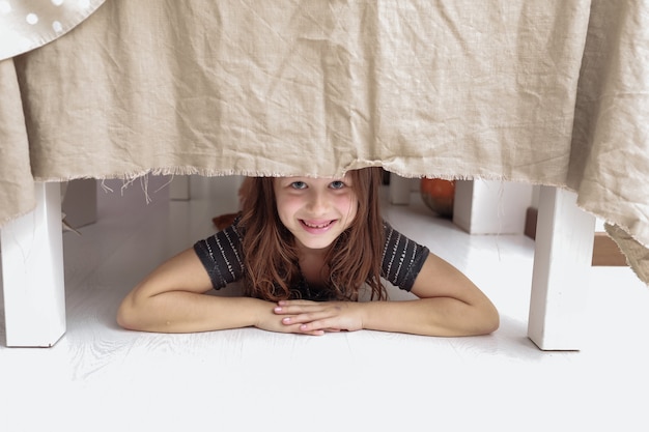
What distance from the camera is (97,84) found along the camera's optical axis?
87cm

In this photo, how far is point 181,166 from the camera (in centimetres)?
91

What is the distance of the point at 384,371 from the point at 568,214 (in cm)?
38

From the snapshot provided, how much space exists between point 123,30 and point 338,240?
0.53m

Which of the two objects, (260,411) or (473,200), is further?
(473,200)

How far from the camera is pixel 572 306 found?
3.43 feet

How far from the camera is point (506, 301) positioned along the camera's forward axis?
4.36 ft

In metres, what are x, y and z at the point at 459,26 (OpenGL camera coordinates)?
(0.18, 0.25, -0.86)

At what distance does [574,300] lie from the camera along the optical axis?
1.04 metres

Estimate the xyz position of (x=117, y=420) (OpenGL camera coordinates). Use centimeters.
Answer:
(-25, -25, -79)

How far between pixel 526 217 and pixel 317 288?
106 cm

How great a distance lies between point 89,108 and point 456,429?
63 cm

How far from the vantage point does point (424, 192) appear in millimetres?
2402

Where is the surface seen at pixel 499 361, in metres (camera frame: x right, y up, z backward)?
(0.27, -0.23, -1.01)

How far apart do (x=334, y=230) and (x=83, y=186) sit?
118 cm

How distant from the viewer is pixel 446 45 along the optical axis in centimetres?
87

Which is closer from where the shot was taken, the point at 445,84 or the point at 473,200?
the point at 445,84

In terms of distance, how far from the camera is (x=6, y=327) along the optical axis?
1.01m

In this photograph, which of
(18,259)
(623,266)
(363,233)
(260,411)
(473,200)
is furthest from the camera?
(473,200)

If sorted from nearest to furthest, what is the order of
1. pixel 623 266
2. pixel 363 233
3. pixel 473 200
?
pixel 363 233, pixel 623 266, pixel 473 200

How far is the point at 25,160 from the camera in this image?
853 mm

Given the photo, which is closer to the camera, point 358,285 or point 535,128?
point 535,128

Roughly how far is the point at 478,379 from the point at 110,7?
2.36 feet
